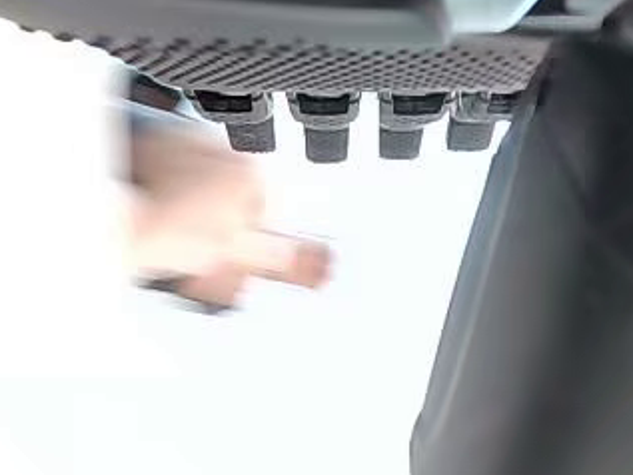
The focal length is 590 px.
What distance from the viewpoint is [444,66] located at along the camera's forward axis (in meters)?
0.07

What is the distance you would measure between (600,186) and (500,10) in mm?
18

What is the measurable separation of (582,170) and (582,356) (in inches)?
0.63

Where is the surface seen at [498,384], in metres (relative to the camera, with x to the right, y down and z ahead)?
(0.018, 0.015, 0.058)

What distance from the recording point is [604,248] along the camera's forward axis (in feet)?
0.16

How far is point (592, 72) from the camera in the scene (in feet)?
0.16

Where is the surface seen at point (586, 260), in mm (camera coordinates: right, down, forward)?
(23, 2, 49)

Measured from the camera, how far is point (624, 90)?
0.05 m

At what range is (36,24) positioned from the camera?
0.212 feet

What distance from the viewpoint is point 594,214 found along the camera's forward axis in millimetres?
49

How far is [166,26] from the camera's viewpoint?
0.204 ft

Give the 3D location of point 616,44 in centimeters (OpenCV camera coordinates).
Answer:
(2.5, -1.6, 4.8)

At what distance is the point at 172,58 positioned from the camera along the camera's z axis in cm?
7.5

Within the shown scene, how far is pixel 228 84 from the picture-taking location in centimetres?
9.2
